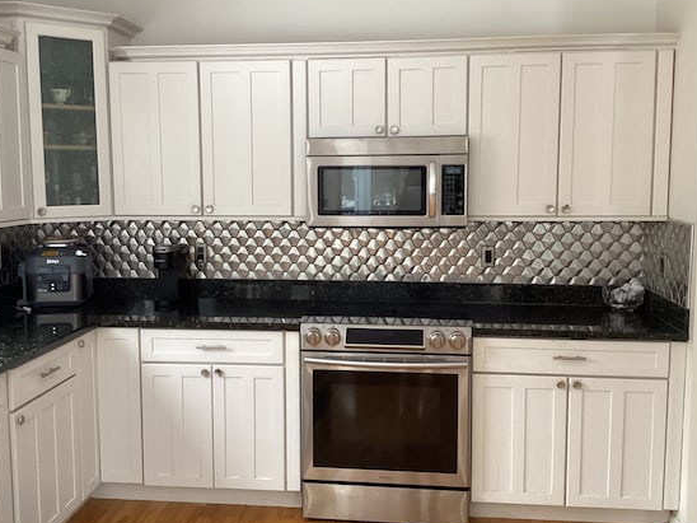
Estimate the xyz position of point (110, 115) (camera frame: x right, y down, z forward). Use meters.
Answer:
(-1.20, -0.74, 3.37)

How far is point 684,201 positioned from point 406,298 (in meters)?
1.39

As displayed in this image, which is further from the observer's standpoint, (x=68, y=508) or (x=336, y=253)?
(x=336, y=253)

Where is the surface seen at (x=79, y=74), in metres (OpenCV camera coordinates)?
(-1.32, -0.92, 3.27)

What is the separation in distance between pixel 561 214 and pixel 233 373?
5.67 ft

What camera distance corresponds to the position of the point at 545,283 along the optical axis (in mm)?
3581

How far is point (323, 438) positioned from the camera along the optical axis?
3.14m

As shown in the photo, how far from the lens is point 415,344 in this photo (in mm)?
3027

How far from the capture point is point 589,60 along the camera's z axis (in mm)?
3166

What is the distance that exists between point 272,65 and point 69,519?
7.70ft

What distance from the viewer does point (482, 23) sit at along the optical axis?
353 centimetres

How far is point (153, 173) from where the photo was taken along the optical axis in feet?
11.2

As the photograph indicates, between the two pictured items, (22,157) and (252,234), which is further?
(252,234)

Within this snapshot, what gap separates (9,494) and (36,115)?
1.70 m

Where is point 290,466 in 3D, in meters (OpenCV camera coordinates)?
(-0.27, 0.96, 3.20)

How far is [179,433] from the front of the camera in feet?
10.6

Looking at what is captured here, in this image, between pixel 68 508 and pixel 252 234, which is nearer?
pixel 68 508

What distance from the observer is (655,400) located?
301 centimetres

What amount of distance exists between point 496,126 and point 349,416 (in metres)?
1.52

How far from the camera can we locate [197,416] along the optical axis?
3209mm

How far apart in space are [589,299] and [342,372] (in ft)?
4.57
